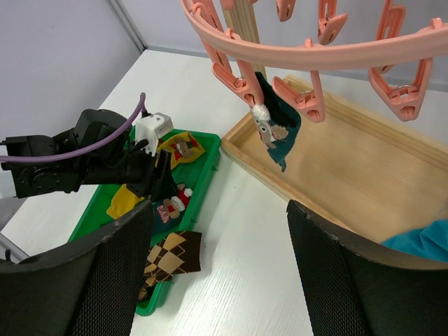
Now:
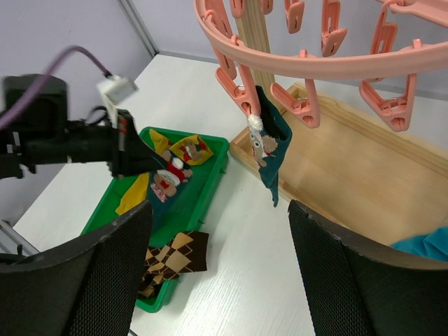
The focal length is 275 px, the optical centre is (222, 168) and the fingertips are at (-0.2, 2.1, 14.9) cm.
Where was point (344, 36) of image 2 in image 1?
[343, 22]
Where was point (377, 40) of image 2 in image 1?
[383, 26]
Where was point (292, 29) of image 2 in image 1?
[283, 17]
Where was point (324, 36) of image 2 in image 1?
[321, 23]
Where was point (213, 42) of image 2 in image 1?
[204, 36]
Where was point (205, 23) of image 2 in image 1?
[194, 17]
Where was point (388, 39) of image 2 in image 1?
[394, 24]
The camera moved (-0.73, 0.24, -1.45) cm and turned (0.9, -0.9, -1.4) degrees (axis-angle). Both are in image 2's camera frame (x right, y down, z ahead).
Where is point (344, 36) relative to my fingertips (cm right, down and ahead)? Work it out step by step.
Same point in image 1: (343, 22)
Lens distortion: small
Corrected for the turn = (343, 22) rotated by (-0.9, 0.9, 1.4) degrees = (351, 30)
Disparity in x = 351 - 344 = 7 px, too small to triangulate
Estimated depth ≈ 24.4 cm
Right of the camera ≈ 10.9 cm
Down from the camera ≈ -11.9 cm
Offset = (right, down, depth) - fingertips = (10.9, -11.9, 24.4) - (-0.2, 2.1, 14.9) = (11.1, -14.0, 9.5) cm
Between the fingers? no
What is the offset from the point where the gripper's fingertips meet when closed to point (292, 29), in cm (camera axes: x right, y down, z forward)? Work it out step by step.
Same point in image 1: (283, 17)
Lens distortion: small
Corrected for the turn = (283, 17) rotated by (-0.9, 0.9, 1.4) degrees = (291, 24)
Disparity in y = 24 - 29 = -5 px, too small to triangulate
Estimated depth ≈ 31.4 cm
Right of the camera ≈ 8.0 cm
Down from the camera ≈ -16.1 cm
Offset = (right, down, depth) - fingertips = (8.0, -16.1, 31.4) - (-0.2, 2.1, 14.9) = (8.2, -18.2, 16.5) cm
Between the fingers? no
